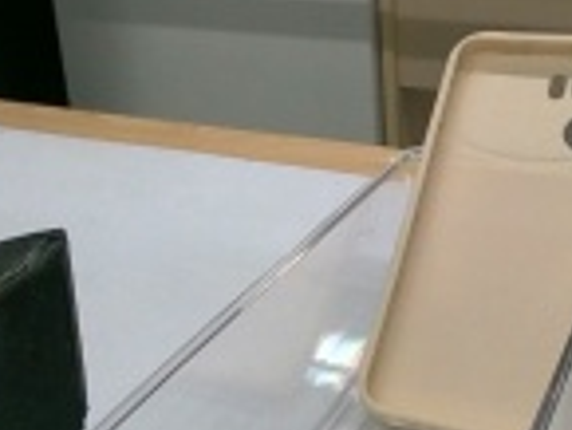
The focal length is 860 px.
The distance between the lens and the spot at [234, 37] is 1744 millimetres.
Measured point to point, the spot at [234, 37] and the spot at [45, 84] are 377 millimetres apart.
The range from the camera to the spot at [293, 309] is 361 millimetres.
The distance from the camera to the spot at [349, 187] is 502 millimetres.
